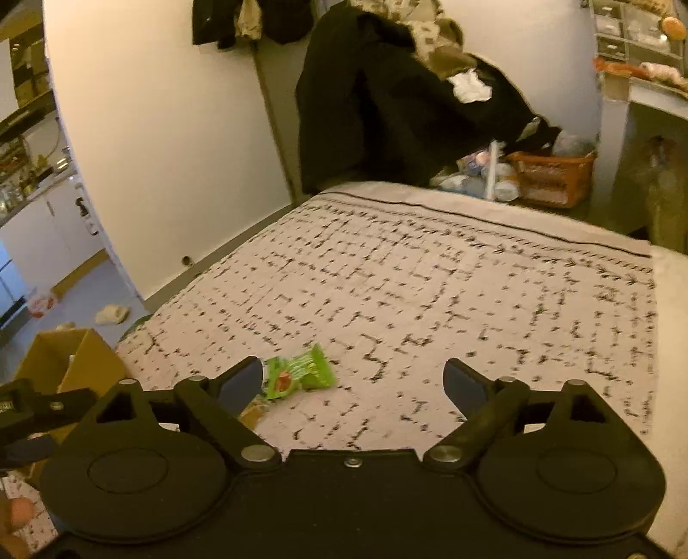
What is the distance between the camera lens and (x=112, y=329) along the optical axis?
115.6cm

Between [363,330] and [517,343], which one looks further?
[363,330]

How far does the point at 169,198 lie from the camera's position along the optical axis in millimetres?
1143

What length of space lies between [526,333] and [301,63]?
4.216 feet

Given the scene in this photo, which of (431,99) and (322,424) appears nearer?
(322,424)

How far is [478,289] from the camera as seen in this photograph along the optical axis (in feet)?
1.039

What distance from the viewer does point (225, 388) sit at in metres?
0.097

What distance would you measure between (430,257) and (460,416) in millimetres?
205

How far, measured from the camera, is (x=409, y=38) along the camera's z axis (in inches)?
17.94

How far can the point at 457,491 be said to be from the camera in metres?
0.046

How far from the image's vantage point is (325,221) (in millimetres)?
490

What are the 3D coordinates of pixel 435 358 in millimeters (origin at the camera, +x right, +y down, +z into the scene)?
(70, 64, 264)

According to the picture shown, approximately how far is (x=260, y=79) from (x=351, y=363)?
1477 mm

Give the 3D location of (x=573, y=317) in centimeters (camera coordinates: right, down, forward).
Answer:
(20.7, 3.2, 25.0)

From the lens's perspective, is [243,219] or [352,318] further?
[243,219]

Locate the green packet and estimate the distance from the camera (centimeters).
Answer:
(300,372), 25.9 centimeters

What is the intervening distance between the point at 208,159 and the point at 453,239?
1228 mm

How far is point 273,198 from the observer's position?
1.547 meters
